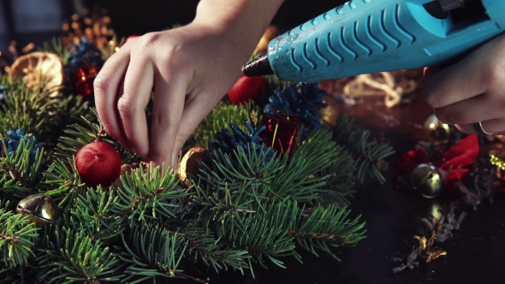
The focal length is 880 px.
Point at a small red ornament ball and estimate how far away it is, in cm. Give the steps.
Location: (98, 164)
Opposite edges: (80, 148), (115, 179)
Size in the image = √((115 − 80)² + (179 − 148)²) = 47 px
Real size ≈ 3.1 cm
Depth = focal length × real size ÷ size in the image = 880 × 3.1 ÷ 47 = 58.0 cm
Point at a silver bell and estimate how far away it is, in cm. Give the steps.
Location: (427, 180)
Opposite edges: (416, 168), (438, 195)
Size in the image = √((438 − 416)² + (195 − 168)²) = 35 px
Real size ≈ 2.7 cm
Depth = focal length × real size ÷ size in the image = 880 × 2.7 ÷ 35 = 67.9 cm
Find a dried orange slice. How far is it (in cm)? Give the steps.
Location: (39, 72)
Opposite edges: (12, 63), (62, 79)
Size in the image = √((62 − 12)² + (79 − 63)²) = 52 px
Real size ≈ 4.7 cm
Depth = focal length × real size ÷ size in the image = 880 × 4.7 ÷ 52 = 79.5 cm
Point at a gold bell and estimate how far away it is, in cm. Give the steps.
Location: (38, 209)
Opposite edges: (18, 204), (56, 213)
Size in the image = √((56 − 18)² + (213 − 204)²) = 39 px
Real size ≈ 2.4 cm
Depth = focal length × real size ÷ size in the image = 880 × 2.4 ÷ 39 = 54.2 cm
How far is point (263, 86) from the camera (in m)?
0.731
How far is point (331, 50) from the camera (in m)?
0.576
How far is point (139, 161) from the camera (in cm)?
63.0
